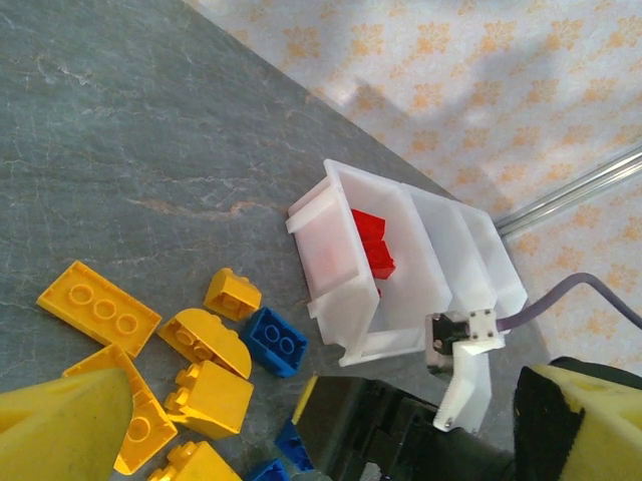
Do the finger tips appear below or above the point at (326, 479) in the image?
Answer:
In the image, the finger tips are above the point at (326, 479).
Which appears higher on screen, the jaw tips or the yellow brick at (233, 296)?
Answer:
The yellow brick at (233, 296) is higher in the image.
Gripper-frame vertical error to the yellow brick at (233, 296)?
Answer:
The gripper should go 8.8 centimeters down.
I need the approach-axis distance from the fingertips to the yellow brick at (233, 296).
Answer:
I'd say 17.0 centimeters.
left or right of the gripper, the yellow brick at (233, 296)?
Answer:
The answer is left.
